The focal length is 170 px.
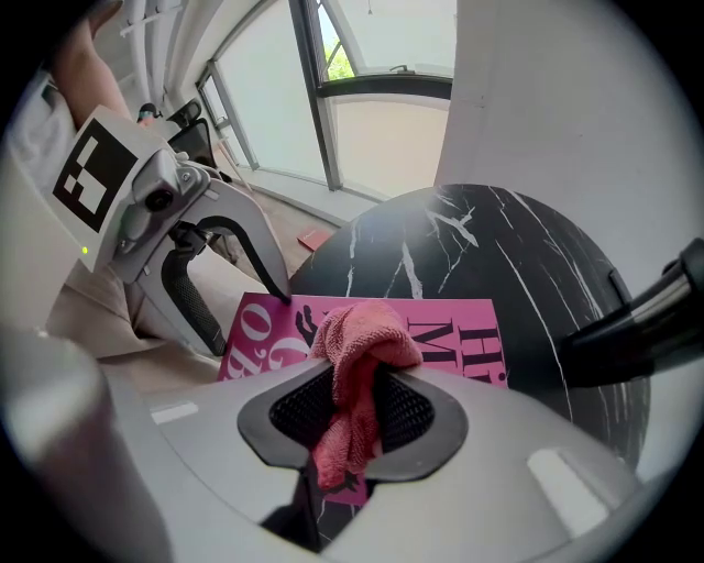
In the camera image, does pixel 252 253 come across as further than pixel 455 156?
No

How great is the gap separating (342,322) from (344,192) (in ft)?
4.993

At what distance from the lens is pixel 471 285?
0.164 m

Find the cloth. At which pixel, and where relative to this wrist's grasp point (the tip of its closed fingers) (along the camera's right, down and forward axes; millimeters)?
[359,370], offset (12, 2, -15)

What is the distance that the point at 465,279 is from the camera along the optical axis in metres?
0.169

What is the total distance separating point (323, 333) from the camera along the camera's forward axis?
10.6 centimetres

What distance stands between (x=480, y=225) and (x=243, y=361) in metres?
0.337

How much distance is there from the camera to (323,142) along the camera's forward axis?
1037mm

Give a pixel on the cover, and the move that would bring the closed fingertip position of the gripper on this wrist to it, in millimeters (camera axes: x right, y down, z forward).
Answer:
(461, 331), offset (94, -10, 9)

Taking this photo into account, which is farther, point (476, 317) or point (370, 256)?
point (370, 256)

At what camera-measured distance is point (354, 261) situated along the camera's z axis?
199mm

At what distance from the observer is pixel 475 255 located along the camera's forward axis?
0.183 m

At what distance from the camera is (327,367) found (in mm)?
89

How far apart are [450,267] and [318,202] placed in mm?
1423

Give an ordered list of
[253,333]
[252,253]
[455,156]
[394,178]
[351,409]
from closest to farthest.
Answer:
[351,409]
[252,253]
[253,333]
[455,156]
[394,178]

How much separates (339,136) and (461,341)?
147.0 cm

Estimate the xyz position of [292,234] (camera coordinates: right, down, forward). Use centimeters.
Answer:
(-49.2, -35.9, 131.1)

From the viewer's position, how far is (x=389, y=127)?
795mm

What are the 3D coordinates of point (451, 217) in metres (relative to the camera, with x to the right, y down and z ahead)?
(0.152, -0.093, 0.223)
